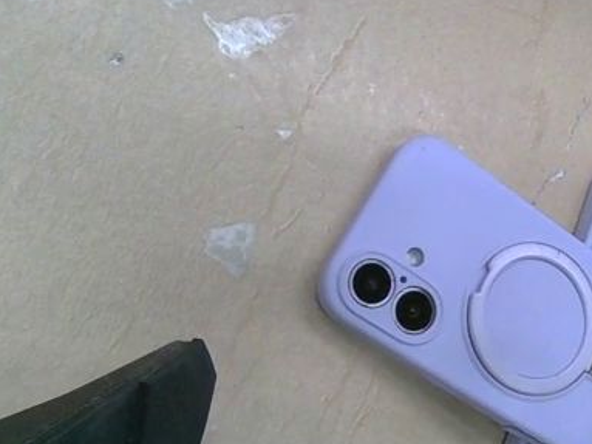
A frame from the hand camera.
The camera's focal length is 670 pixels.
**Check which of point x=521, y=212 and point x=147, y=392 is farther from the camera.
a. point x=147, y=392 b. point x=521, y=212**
b

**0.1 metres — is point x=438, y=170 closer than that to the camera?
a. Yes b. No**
b

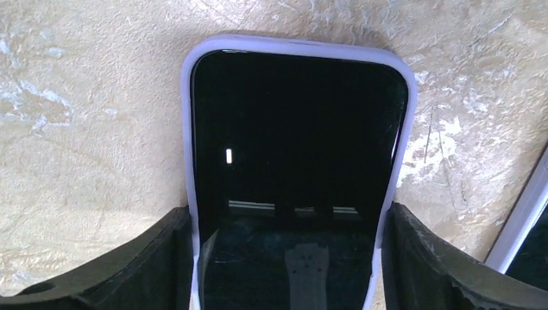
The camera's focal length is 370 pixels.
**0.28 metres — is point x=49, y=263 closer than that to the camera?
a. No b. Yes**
b

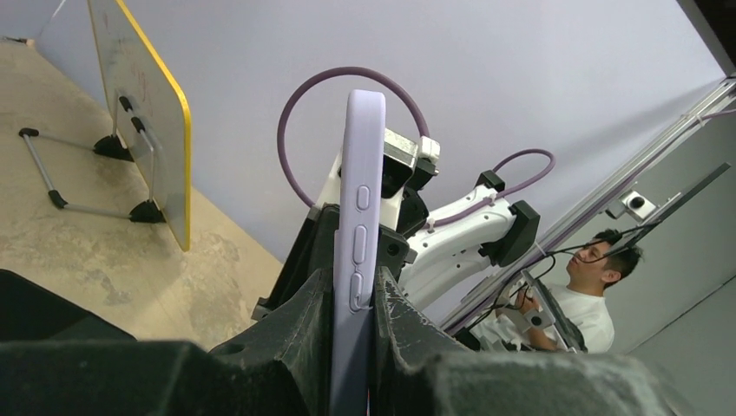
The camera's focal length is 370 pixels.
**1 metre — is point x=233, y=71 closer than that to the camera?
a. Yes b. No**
a

